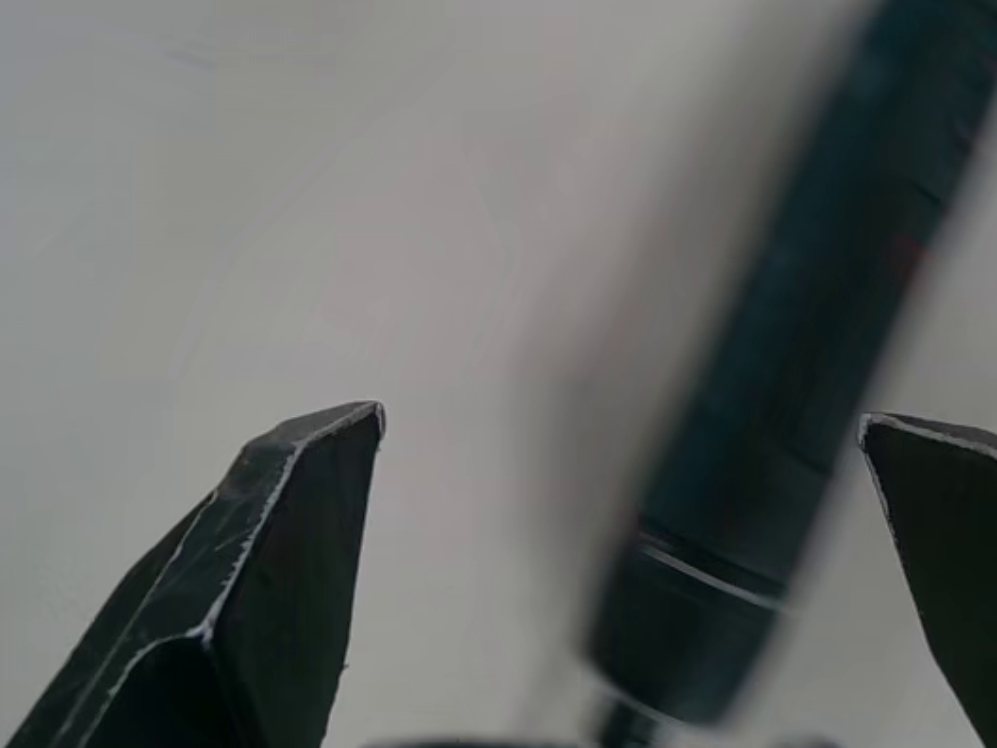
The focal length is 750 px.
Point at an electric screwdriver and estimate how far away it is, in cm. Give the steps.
Location: (688, 605)
Edge pixels: (727, 317), (868, 376)
Span in pixels = √((868 - 727)² + (376 - 317)²) = 153 px
True span ≈ 2.8 cm
Distance from the camera = focal length · true span / span in pixels = 750 · 2.8 / 153 = 13.7 cm
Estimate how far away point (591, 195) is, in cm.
15.9
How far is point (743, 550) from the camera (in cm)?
13.1
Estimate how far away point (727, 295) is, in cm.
16.0
